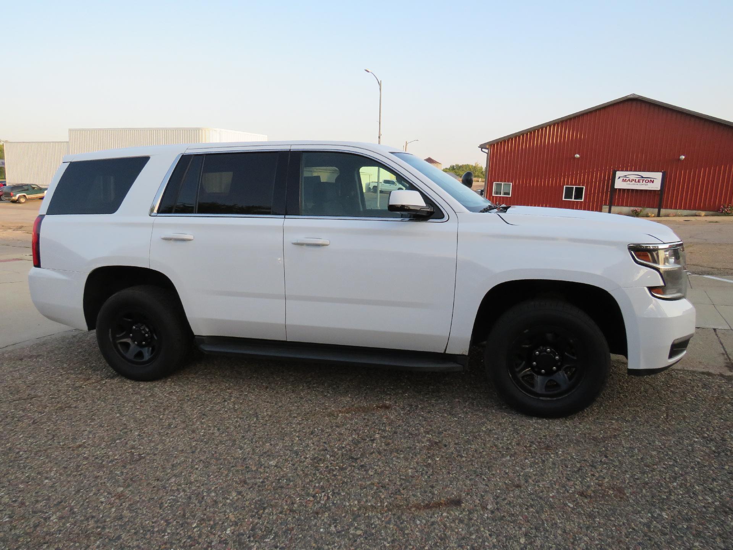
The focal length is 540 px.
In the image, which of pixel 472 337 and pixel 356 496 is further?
pixel 472 337

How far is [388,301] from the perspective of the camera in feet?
11.9

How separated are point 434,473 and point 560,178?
31058 mm

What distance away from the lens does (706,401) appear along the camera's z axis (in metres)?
3.89

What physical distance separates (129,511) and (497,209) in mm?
3004

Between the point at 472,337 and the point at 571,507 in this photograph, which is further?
the point at 472,337

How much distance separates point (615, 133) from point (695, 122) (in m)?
3.85

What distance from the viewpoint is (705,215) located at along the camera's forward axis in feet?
95.6

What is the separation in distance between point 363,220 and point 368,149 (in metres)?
0.56

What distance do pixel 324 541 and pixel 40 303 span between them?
3.43m

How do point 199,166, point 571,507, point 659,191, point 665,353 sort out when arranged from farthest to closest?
point 659,191 > point 199,166 > point 665,353 > point 571,507

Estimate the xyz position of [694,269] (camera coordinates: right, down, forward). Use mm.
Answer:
(6215, -105, 10227)

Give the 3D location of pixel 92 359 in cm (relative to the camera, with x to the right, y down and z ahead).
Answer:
(-251, 77, 495)

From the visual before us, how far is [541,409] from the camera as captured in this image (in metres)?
3.55

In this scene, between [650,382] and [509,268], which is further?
[650,382]

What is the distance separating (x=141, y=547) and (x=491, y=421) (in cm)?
219

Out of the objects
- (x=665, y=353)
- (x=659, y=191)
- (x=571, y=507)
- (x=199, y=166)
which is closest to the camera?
(x=571, y=507)

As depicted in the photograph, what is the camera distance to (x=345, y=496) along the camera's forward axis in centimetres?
273

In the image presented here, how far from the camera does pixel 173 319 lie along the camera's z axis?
13.5ft

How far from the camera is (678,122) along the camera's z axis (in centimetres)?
2848

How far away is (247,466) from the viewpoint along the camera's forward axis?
9.85 feet

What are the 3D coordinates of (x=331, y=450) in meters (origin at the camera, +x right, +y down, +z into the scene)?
(-0.20, 1.04, 3.19)

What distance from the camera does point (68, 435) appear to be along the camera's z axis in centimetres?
339
